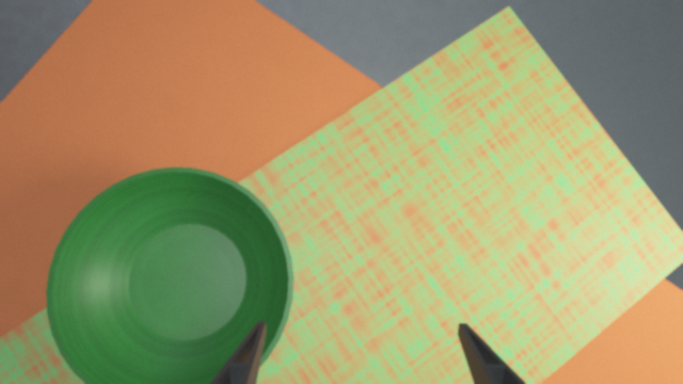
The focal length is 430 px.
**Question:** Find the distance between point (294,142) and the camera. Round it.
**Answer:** In camera coordinates, point (294,142) has a depth of 30cm.

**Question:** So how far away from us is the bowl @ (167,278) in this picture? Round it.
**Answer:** The bowl @ (167,278) has a depth from the camera of 27cm.

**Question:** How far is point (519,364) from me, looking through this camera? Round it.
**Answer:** In camera coordinates, point (519,364) has a depth of 29cm.

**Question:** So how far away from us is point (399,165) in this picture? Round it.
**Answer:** The camera depth at point (399,165) is 30cm.

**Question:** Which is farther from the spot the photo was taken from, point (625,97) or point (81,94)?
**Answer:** Between point (625,97) and point (81,94), the more distant from the lens is point (625,97).

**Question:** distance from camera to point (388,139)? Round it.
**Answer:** Point (388,139) appears at a camera distance of 30cm.

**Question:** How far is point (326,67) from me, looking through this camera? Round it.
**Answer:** Measured from the camera, point (326,67) is 31cm away.

